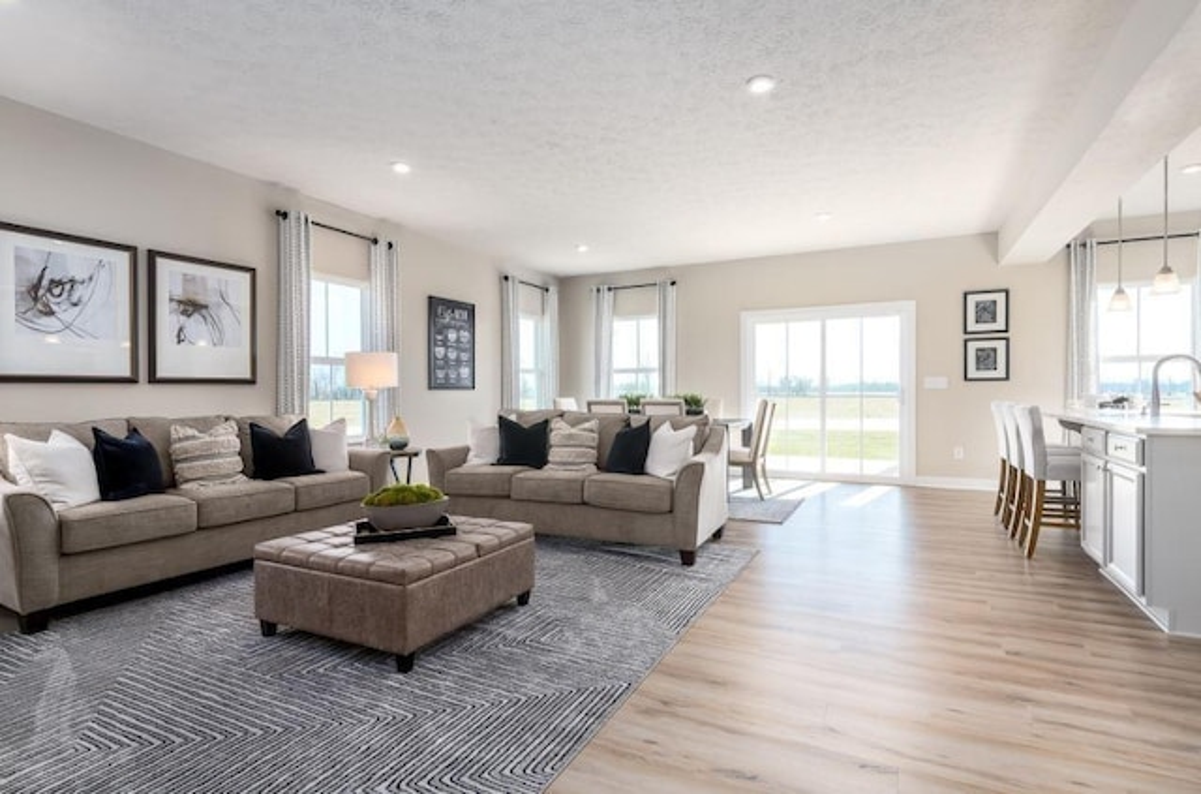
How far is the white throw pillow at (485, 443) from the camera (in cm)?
491.0
